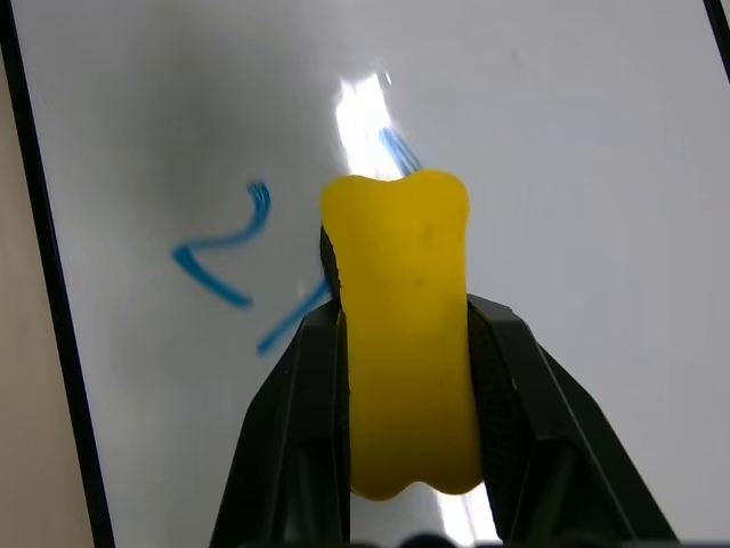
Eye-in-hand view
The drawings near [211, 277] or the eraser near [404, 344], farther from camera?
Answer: The more distant is the drawings.
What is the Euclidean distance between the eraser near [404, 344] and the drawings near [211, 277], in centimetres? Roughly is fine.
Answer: About 6 centimetres apart.
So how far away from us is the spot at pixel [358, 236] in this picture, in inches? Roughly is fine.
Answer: Around 4 inches.
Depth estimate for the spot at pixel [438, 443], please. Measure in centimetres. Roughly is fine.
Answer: Somewhere near 8 centimetres.
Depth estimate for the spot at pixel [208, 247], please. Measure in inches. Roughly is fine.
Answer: Depth: 5 inches.
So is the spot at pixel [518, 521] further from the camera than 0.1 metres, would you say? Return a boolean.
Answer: false
